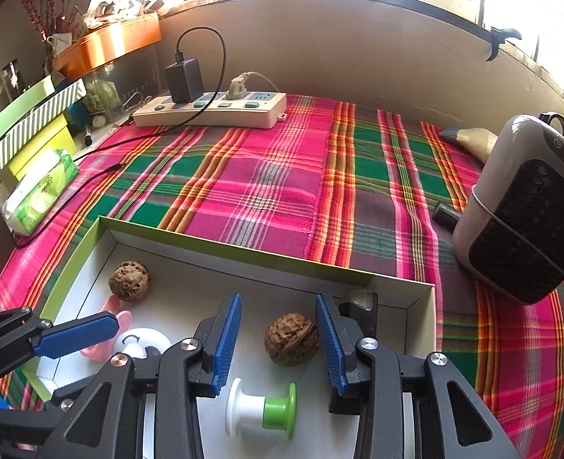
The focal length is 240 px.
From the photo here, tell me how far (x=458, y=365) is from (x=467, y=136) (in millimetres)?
315

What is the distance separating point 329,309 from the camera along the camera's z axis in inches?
3.93

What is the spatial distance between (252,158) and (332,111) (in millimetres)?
175

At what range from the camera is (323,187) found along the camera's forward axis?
0.700ft

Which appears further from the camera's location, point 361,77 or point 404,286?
point 361,77

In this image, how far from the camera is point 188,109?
295mm

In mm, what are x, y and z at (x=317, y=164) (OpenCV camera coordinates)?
(37, -66, 237)

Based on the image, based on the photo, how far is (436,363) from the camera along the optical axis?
6.0cm

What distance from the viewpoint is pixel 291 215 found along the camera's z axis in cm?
19.3

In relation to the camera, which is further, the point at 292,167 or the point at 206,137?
the point at 206,137

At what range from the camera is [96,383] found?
4.7 cm

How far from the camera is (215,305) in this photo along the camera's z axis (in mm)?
144

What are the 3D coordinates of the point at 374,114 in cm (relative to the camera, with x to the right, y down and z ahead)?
(14.5, -18.0, 32.6)

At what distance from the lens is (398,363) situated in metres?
0.065

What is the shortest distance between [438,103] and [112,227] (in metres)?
0.517

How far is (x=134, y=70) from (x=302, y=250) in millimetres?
531

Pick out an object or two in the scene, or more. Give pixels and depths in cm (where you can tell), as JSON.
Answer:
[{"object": "spool", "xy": [262, 410], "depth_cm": 8.6}, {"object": "power strip", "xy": [210, 111], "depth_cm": 28.7}, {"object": "counter", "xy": [278, 179], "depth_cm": 21.7}, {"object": "tray", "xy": [238, 245]}, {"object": "pink clip", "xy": [121, 321], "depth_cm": 12.3}]

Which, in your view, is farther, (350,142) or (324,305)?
(350,142)
